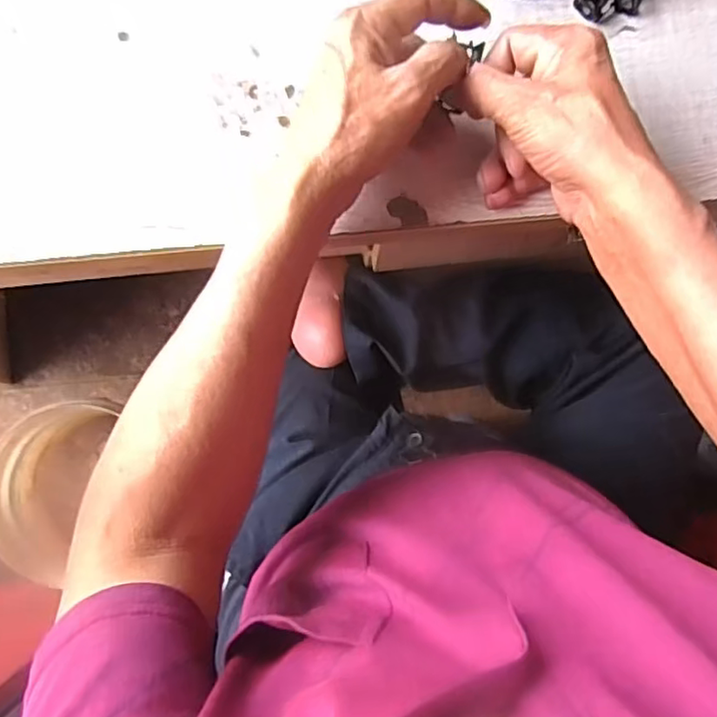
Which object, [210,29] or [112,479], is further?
[210,29]

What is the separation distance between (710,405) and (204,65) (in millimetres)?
364

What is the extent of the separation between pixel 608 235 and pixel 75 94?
333mm

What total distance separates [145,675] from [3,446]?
0.791 metres

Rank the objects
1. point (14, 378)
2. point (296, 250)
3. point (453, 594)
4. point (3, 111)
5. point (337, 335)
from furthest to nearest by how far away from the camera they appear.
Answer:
point (14, 378) → point (337, 335) → point (3, 111) → point (296, 250) → point (453, 594)

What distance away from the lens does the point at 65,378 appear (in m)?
1.128

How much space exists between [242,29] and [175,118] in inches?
2.85

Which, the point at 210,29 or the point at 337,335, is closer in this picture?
the point at 210,29

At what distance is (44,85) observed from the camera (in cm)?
39.5

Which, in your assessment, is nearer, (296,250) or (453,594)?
(453,594)

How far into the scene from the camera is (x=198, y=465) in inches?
12.64

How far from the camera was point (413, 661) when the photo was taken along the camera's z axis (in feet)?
0.798

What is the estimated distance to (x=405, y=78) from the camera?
32.0cm

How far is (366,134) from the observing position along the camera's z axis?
1.045 ft

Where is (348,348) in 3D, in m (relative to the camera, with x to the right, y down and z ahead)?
(-0.009, -0.008, 0.559)

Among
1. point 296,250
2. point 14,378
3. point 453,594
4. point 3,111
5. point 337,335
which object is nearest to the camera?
point 453,594

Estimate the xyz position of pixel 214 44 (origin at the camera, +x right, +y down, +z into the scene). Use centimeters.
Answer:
(-9.1, -19.7, 40.4)

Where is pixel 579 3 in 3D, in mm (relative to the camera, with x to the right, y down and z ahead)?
(148, -236, 423)

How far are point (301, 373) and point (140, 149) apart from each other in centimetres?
25.5

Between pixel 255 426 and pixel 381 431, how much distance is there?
0.190 meters

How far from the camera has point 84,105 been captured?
0.396 m

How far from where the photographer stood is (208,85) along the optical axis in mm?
401

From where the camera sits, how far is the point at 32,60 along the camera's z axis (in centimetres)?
39.4
